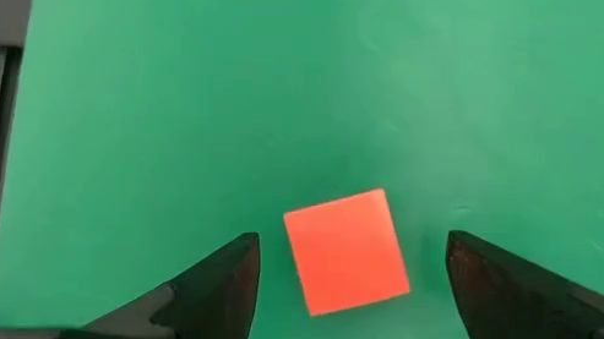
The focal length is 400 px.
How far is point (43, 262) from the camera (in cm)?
14.1
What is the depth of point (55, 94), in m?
0.144
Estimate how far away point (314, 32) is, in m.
0.135
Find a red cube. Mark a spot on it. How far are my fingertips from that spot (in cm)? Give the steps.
Where the fingertips would meet: at (351, 247), depth ≈ 10.9 cm
Red cube: at (346, 252), depth ≈ 11.3 cm
Forward = object depth - fingertip depth = 11.3 - 10.9 = 0.4 cm
Right of the fingertips ≈ -0.1 cm
Down from the fingertips ≈ 0.2 cm
Straight-line distance = √(forward² + right² + down²) = √(0.4² + (-0.1)² + 0.2²) = 0.5 cm
